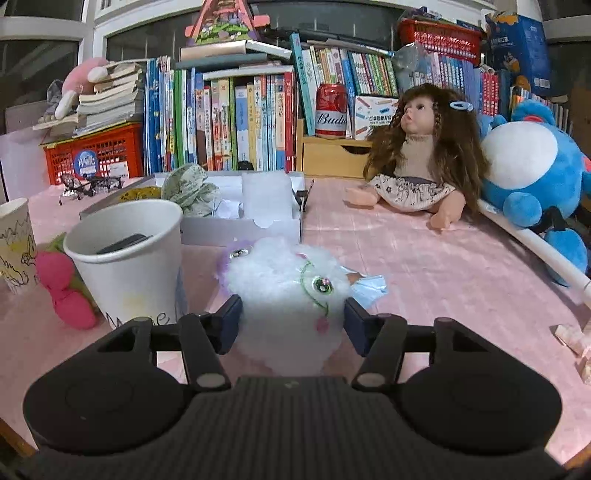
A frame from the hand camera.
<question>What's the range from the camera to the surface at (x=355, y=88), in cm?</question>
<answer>~55.6 centimetres</answer>
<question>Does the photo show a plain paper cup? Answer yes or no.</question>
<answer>yes</answer>
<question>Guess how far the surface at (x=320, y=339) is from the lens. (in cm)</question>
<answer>~12.4 centimetres</answer>
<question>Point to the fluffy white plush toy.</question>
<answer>(x=288, y=295)</answer>
